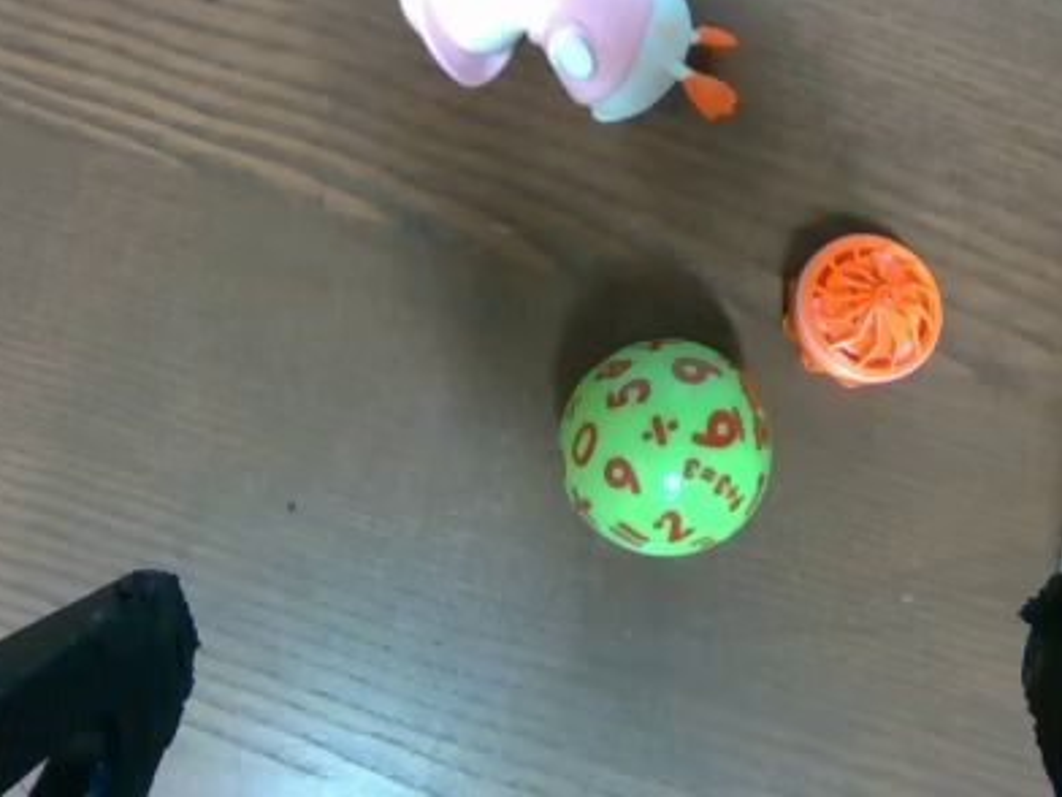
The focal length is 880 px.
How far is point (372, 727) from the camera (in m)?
0.28
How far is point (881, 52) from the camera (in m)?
0.35
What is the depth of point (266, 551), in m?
0.29
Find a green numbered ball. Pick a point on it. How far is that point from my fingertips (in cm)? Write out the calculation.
Where the fingertips would meet: pixel (585, 621), depth ≈ 9.5 cm
Green numbered ball: pixel (662, 435), depth ≈ 24.6 cm
Ahead = object depth - fingertip depth = 24.6 - 9.5 = 15.1 cm
Right of the fingertips ≈ 2.0 cm
Down from the fingertips ≈ 0.1 cm
Distance = sqrt(ahead^2 + right^2 + down^2) = sqrt(15.1^2 + 2.0^2 + 0.1^2) = 15.2 cm
